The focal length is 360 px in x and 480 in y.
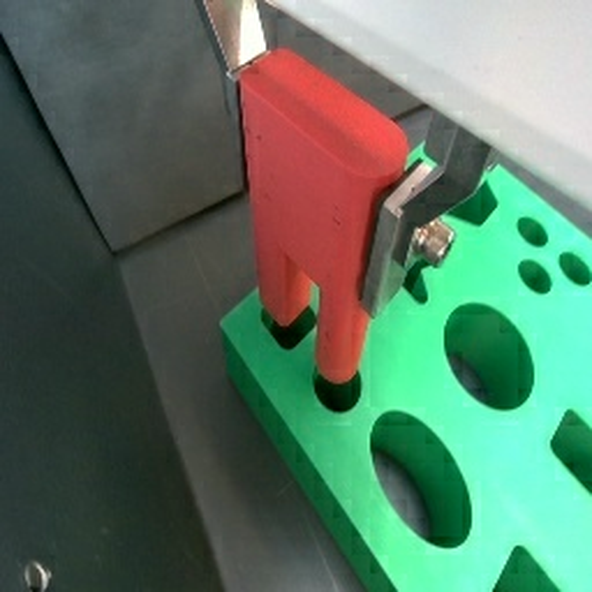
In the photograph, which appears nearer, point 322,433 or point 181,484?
point 322,433

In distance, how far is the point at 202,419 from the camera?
233mm

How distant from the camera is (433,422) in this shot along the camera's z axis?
0.622 ft

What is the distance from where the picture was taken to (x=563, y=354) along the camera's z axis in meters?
0.21

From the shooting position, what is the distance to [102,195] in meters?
0.27

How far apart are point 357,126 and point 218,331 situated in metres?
0.17

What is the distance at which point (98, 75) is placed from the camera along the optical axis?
0.26 m

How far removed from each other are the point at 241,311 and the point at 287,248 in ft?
0.22

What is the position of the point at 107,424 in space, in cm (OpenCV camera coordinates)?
(-8.4, 4.4, 16.7)

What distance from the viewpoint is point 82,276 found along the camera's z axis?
0.695 ft

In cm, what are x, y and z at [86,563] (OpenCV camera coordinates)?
(-6.7, 6.6, 11.9)

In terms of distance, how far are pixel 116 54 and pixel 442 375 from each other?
0.896 feet

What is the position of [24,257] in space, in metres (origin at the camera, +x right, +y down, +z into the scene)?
(-0.120, -0.014, 0.162)

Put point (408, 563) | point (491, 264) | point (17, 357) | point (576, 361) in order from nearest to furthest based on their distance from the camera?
point (17, 357) → point (408, 563) → point (576, 361) → point (491, 264)

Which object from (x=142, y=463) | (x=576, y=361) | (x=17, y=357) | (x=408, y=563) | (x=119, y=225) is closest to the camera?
(x=17, y=357)

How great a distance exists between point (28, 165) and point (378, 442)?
24.0 centimetres

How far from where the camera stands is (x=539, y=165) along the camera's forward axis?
64 mm

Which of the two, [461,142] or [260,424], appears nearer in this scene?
[461,142]

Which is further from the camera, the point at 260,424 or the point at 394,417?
the point at 260,424

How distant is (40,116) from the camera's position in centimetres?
25.3

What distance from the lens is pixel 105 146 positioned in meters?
0.27

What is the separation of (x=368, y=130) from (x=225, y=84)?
0.06 meters

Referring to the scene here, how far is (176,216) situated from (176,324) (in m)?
0.07
